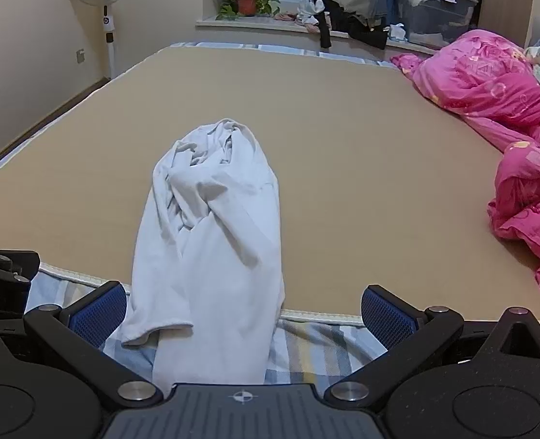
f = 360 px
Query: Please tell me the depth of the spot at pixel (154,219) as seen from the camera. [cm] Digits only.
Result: 56.0
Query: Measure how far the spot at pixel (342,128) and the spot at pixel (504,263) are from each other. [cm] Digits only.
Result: 54.1
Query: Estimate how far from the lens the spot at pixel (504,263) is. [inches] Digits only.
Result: 21.9
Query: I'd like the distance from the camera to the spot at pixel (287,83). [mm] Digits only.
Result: 1202
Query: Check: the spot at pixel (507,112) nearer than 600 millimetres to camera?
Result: No.
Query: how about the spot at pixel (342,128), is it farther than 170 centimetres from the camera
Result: No.
